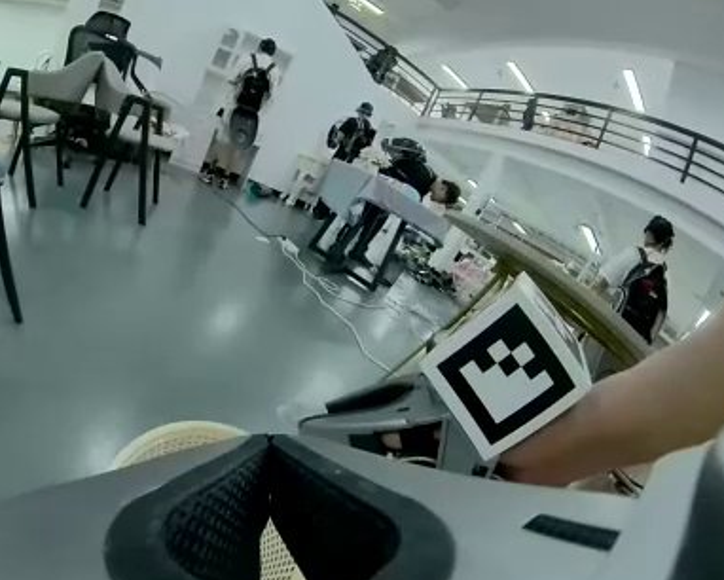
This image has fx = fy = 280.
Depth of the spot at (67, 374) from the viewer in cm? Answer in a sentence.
The distance between the lens and the spot at (67, 374) is 43.2 cm.

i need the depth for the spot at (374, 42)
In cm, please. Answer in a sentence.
The spot at (374, 42) lies at roughly 554.9 cm from the camera.

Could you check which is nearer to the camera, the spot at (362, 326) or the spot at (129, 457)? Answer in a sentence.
Comparing the spot at (362, 326) with the spot at (129, 457), the nearer to the camera is the spot at (129, 457).

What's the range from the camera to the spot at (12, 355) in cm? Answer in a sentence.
Seen from the camera, the spot at (12, 355) lies at a depth of 34.3 cm.

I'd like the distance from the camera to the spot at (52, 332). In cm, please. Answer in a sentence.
The z-distance from the camera to the spot at (52, 332) is 47.0 cm.

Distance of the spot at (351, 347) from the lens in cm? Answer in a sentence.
Looking through the camera, the spot at (351, 347) is about 146.6 cm away.

